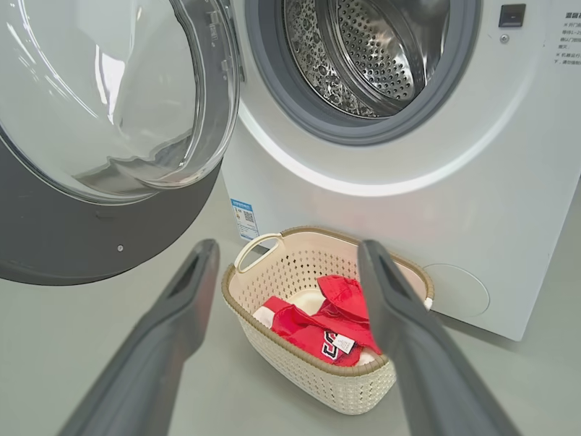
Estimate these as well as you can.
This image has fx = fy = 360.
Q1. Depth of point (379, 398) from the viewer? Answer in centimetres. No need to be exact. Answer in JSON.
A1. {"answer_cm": 49}

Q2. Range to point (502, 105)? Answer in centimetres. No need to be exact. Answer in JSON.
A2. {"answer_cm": 42}

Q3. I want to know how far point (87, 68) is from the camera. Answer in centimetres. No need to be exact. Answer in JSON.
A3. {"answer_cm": 33}

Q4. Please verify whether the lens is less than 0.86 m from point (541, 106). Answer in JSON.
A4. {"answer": true}

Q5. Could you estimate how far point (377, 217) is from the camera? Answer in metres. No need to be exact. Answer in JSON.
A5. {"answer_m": 0.57}

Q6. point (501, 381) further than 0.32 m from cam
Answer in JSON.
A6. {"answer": true}

